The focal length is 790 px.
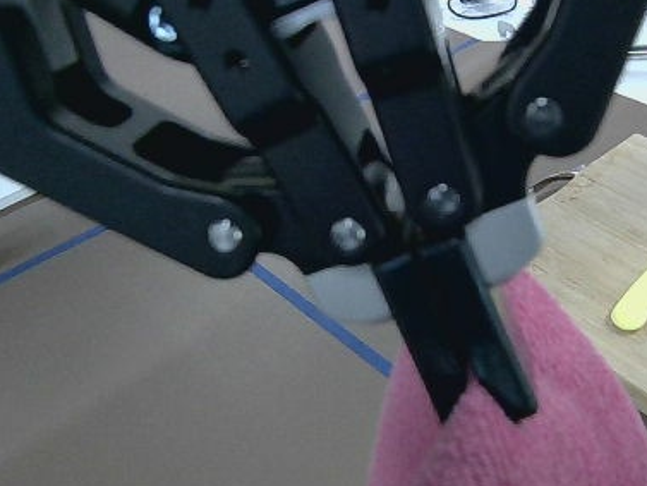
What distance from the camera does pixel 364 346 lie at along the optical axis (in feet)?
1.732

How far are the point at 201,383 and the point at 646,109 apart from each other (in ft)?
1.577

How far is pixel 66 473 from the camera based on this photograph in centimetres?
47.8

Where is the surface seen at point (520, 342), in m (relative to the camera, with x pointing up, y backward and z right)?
(-0.019, -0.149, 0.038)

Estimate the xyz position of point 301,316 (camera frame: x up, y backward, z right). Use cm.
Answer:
(-5.1, -55.6, -1.5)

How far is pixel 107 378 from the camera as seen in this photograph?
1.745 ft

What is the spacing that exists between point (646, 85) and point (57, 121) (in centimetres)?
93.5

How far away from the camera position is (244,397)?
0.506m

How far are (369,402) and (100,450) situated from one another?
0.162m

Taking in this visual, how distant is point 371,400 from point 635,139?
1.133 feet

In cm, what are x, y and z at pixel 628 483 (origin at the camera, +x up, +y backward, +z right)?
(-5.3, -16.9, 6.7)

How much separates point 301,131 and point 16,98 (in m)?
0.045

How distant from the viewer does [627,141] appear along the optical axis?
657 millimetres

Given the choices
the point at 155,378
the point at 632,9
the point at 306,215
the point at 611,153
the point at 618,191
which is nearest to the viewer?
the point at 632,9

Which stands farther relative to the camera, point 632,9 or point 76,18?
point 76,18

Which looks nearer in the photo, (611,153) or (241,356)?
(241,356)

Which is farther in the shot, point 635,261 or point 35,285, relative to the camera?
point 35,285

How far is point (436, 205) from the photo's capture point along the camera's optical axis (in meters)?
0.133

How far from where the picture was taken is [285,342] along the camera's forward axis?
0.539m

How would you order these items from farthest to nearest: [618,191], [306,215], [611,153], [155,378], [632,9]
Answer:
[611,153]
[618,191]
[155,378]
[306,215]
[632,9]

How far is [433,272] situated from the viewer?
0.457 ft

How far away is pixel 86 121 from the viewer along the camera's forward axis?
140mm

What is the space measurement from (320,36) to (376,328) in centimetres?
41.8
